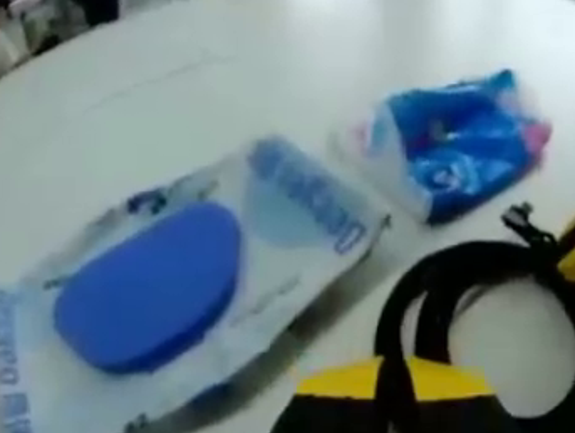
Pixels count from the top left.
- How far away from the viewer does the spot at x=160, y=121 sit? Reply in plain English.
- Approximately 28.9 cm.
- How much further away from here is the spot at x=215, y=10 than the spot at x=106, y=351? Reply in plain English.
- Around 48.7 cm deeper.
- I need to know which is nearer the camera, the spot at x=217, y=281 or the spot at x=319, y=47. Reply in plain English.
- It's the spot at x=217, y=281.
